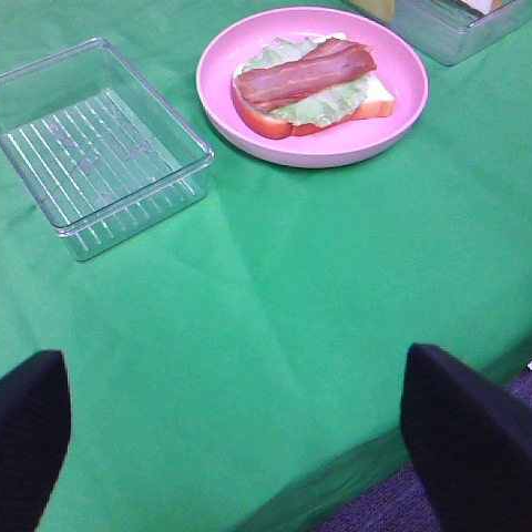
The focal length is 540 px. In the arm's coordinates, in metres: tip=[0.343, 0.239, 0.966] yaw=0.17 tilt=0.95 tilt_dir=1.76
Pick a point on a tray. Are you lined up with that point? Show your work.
Tray: at (92, 155)
Where the gripper would land if lowered vertically: (234, 525)
Gap right in the image ≈ -0.127 m
Gap up in the image ≈ 0.297 m
Image right, in the arm's axes = (cos(yaw), sin(yaw)) = (cos(0.17), sin(0.17)) = (0.986, 0.169)
Image up, in the arm's axes = (-sin(yaw), cos(yaw)) = (-0.169, 0.986)
Move = gap right × image right + gap up × image up = -0.127 × (0.986, 0.169) + 0.297 × (-0.169, 0.986) = (-0.175, 0.271) m
New position = tip + move = (0.343, 0.239) + (-0.175, 0.271) = (0.168, 0.510) m
Length of the move = √((-0.175)² + 0.271²) = 0.323 m
Lined up (within 0.02 m)? 0.323 ≥ 0.02, so no
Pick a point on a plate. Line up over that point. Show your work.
Plate: at (325, 155)
Where the gripper would land if lowered vertically: (234, 525)
Gap right in the image ≈ 0.076 m
Gap up in the image ≈ 0.270 m
Image right, in the arm's axes = (cos(yaw), sin(yaw)) = (cos(0.17), sin(0.17)) = (0.986, 0.169)
Image up, in the arm's axes = (-sin(yaw), cos(yaw)) = (-0.169, 0.986)
Move = gap right × image right + gap up × image up = 0.076 × (0.986, 0.169) + 0.270 × (-0.169, 0.986) = (0.029, 0.279) m
New position = tip + move = (0.343, 0.239) + (0.029, 0.279) = (0.372, 0.518) m
Length of the move = √(0.029² + 0.279²) = 0.281 m
Lined up before the move (within 0.02 m)? 0.281 ≥ 0.02, so no
